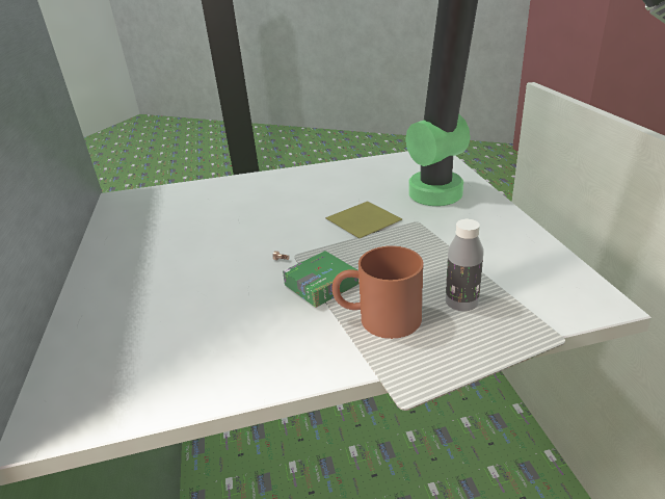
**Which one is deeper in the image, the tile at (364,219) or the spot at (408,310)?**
tile at (364,219)

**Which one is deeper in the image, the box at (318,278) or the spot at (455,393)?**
spot at (455,393)

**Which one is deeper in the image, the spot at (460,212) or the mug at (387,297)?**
spot at (460,212)

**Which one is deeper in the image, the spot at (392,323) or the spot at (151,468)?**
spot at (151,468)

